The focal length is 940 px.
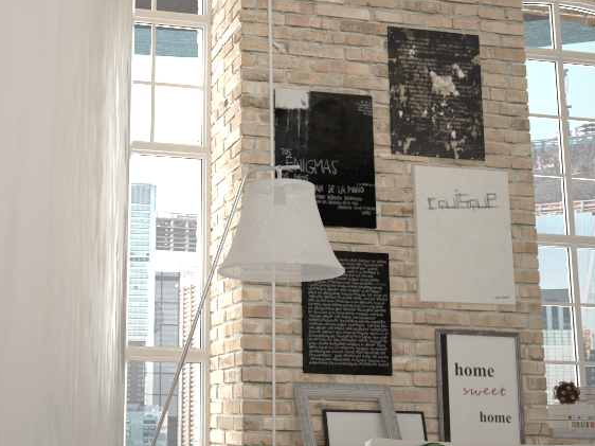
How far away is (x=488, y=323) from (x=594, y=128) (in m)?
2.07

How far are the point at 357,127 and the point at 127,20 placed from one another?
17.6 feet

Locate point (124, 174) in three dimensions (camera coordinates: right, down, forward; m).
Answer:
(-0.04, -0.01, 0.20)

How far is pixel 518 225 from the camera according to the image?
581cm

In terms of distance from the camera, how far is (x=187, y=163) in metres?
5.91

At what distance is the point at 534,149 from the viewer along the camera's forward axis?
679 centimetres

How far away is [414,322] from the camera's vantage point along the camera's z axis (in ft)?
17.9

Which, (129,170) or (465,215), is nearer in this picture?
(129,170)

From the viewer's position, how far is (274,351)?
5.12 meters

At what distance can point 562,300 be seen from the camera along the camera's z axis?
21.8ft

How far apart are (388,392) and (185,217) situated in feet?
5.26

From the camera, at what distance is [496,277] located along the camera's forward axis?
5651mm

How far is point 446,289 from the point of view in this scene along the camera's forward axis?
5530 millimetres

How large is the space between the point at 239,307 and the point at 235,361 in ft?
0.97

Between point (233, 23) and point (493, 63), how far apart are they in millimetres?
1592

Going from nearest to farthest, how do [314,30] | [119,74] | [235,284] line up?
[119,74] → [235,284] → [314,30]

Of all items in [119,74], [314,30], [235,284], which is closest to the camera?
[119,74]

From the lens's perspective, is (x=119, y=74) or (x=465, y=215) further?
(x=465, y=215)

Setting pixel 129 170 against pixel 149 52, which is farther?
pixel 149 52

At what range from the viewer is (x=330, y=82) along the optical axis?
18.3 feet

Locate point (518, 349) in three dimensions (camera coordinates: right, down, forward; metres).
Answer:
(1.22, 0.71, 5.63)

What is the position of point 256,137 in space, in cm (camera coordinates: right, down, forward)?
(-23, -48, 535)

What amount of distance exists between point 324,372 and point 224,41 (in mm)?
2068
